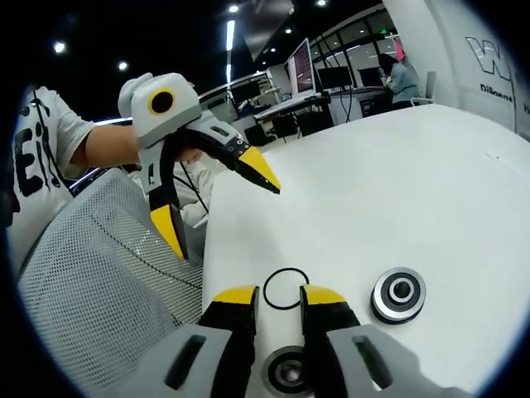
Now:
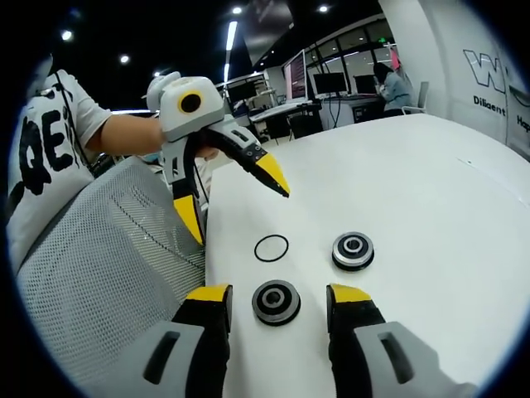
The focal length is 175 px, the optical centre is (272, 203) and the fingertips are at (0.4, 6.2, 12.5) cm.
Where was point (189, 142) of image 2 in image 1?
[166, 145]
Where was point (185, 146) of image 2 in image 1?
[161, 150]
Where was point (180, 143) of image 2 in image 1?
[156, 147]
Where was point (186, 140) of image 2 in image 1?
[163, 143]
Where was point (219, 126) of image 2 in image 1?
[197, 124]
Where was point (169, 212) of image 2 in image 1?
[151, 228]
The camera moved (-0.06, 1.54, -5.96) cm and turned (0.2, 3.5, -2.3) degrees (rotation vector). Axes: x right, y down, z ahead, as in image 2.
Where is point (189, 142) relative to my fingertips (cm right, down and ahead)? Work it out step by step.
Same point in image 1: (166, 145)
Lens distortion: too large to triangulate
Depth ≈ 18.7 cm
Right of the camera ≈ -10.1 cm
Down from the camera ≈ -7.4 cm
From the fingertips = (right, down, depth) - fingertips = (-10.1, -7.4, 18.7) - (0.4, 6.2, 12.5) = (-10.5, -13.6, 6.2) cm
Is that point where the fingertips would close? no
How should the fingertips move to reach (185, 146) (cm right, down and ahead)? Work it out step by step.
Same point in image 1: (161, 150)
Lens distortion: too large to triangulate
Depth ≈ 17.6 cm
Right of the camera ≈ -10.1 cm
Down from the camera ≈ -6.5 cm
From the fingertips = (right, down, depth) - fingertips = (-10.1, -6.5, 17.6) - (0.4, 6.2, 12.5) = (-10.5, -12.7, 5.1) cm
Is that point where the fingertips would close? no
